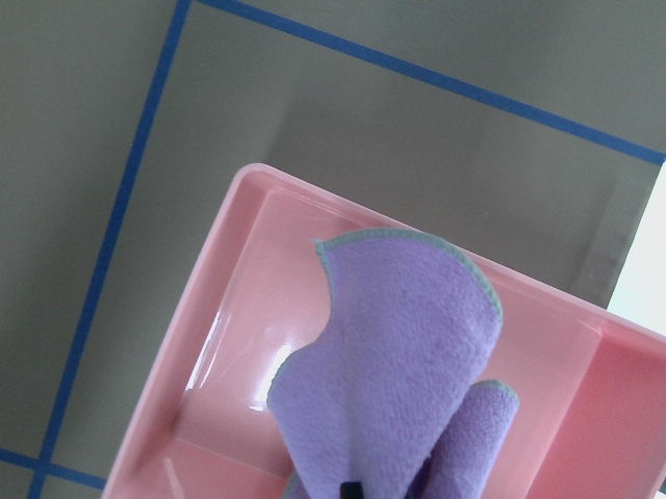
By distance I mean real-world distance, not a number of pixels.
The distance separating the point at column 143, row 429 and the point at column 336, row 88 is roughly 28.1 centimetres.
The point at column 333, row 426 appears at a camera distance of 17.8 centimetres.
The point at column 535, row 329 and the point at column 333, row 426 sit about 27.3 centimetres from each other.
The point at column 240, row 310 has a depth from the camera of 38.7 centimetres.
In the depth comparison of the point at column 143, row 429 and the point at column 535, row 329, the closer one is the point at column 143, row 429.
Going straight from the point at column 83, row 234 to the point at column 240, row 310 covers 13.7 centimetres.
